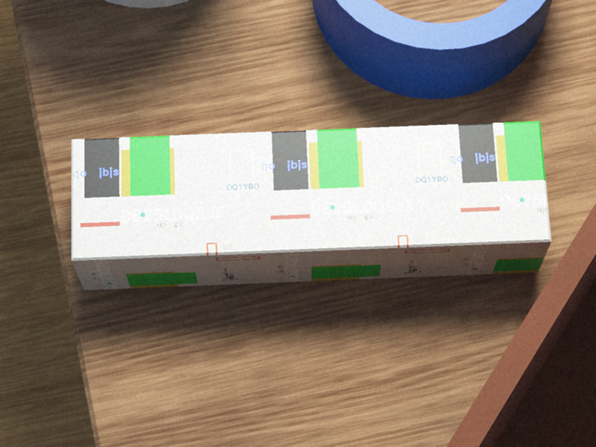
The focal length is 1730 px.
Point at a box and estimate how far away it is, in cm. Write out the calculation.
Location: (308, 205)
Opposite edges: (71, 215), (547, 196)
Apparent span = √((547 - 71)² + (215 - 196)²) = 476 px
Actual span ≈ 17.4 cm
Depth = focal length · actual span / apparent span = 1730 · 17.4 / 476 = 63.2 cm
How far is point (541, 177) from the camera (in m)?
0.64
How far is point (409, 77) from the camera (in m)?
0.67
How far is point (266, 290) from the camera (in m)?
0.66
